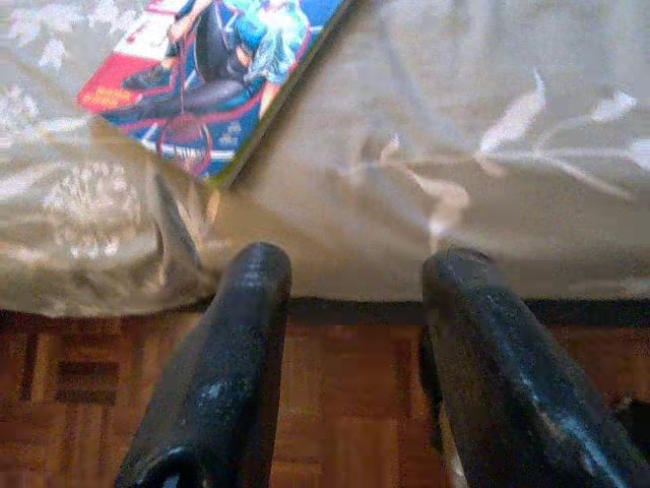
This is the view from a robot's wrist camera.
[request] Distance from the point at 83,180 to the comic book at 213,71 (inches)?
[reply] I get 4in.
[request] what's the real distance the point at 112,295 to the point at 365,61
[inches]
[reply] 10in
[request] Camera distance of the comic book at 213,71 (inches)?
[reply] The camera is 10in from the comic book at 213,71.
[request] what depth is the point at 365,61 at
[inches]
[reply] It's 9in away.
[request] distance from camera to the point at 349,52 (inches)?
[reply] About 9in from the camera.
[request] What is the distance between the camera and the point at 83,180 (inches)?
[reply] Close to 10in.
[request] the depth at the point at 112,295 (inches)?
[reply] 13in or so.
